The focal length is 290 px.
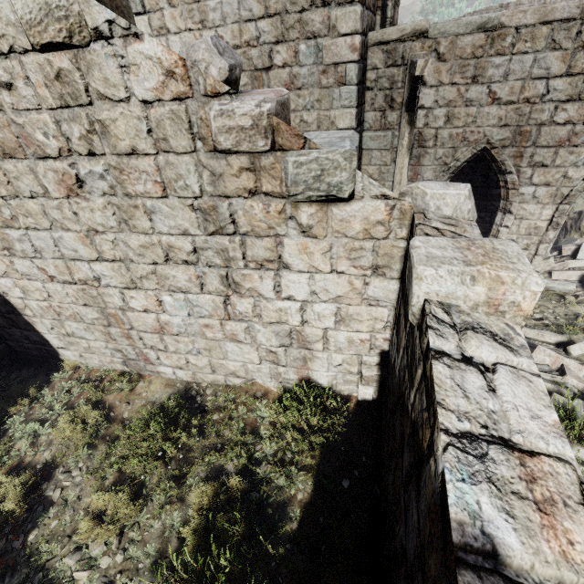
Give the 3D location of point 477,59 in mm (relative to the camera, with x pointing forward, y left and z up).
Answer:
(5973, -3798, 4750)

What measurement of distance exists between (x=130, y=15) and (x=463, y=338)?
443 centimetres

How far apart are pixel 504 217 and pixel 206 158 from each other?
7.65m

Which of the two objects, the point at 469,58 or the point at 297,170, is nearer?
the point at 297,170

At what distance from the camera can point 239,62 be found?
9.63 ft

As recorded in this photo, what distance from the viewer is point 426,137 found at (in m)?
7.07

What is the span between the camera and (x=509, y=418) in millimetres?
1463

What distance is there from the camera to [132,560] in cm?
357

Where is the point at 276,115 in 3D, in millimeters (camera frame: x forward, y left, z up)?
(2857, 147, 1728)

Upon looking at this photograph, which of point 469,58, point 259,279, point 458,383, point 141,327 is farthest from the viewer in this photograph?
point 469,58

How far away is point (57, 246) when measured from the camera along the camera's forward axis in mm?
4371

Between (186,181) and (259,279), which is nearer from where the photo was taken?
(186,181)

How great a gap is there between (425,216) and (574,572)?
8.18 ft

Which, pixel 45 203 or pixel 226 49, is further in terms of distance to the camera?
pixel 45 203

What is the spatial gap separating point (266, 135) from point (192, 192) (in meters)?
1.12

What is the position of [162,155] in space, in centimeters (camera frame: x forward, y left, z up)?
(319, 141, 149)

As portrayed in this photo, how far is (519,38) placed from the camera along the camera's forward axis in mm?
5598

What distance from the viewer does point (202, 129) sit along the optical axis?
116 inches

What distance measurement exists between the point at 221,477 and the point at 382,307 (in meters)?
3.34

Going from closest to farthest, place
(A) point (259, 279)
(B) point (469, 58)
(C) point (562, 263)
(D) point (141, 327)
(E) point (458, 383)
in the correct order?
1. (E) point (458, 383)
2. (A) point (259, 279)
3. (D) point (141, 327)
4. (B) point (469, 58)
5. (C) point (562, 263)

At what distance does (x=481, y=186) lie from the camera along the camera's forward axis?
995cm

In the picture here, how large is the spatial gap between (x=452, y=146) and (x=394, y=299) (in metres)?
5.51

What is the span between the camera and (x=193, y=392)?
5523 millimetres
